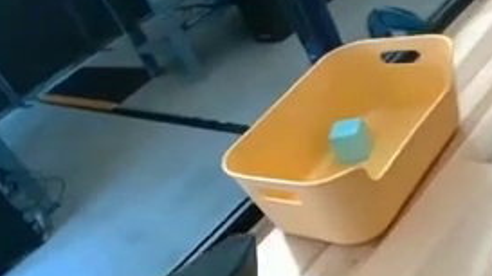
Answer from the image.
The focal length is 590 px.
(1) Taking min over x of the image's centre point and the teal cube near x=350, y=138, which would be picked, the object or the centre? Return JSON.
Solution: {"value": "the centre"}
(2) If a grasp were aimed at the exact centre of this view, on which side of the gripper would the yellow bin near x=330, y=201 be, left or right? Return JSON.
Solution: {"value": "right"}
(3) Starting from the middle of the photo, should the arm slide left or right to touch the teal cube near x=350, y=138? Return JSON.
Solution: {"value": "right"}
